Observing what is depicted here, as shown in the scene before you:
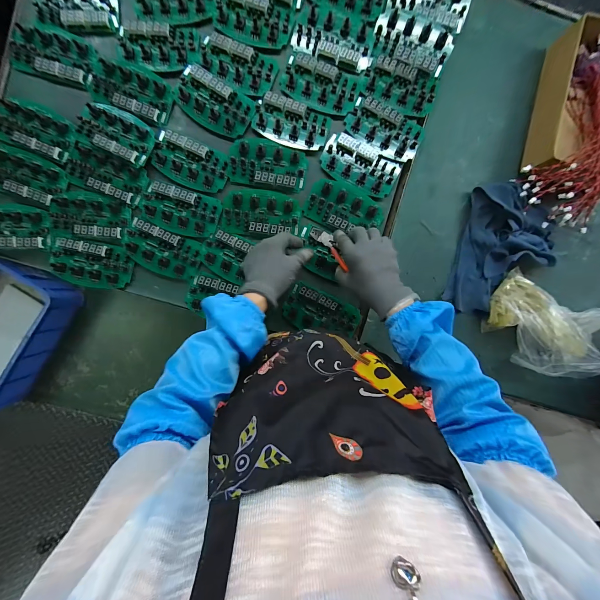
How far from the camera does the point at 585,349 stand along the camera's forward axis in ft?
1.56

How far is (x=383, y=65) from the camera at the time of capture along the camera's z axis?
19.87 inches

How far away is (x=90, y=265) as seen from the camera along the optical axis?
1.692 ft

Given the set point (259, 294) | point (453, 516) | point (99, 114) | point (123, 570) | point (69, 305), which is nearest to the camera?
point (123, 570)

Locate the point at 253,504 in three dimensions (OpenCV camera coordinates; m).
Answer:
(-0.030, 0.129, 0.174)

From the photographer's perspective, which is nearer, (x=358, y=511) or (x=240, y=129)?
(x=358, y=511)

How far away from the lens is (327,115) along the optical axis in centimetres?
51.4

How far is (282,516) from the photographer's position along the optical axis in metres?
0.16

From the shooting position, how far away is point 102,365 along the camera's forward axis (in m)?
1.32

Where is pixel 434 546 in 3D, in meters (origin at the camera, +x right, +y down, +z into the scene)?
(0.076, 0.140, 0.156)

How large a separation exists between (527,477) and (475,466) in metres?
0.04

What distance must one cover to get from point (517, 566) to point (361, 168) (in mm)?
542

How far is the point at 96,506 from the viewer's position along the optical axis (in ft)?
0.70

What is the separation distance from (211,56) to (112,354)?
4.240ft

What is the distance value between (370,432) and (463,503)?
0.07 m

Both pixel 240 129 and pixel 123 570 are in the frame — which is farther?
pixel 240 129

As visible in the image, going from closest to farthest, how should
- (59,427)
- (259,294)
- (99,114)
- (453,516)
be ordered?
(453,516)
(259,294)
(99,114)
(59,427)

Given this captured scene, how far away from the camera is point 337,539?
0.15 m

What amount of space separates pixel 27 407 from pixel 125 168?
1458 mm

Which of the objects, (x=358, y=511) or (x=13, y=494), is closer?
(x=358, y=511)

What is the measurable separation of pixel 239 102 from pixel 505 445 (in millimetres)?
650

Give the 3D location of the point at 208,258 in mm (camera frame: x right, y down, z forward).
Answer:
(-175, -79, 525)

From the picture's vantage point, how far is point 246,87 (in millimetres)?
506
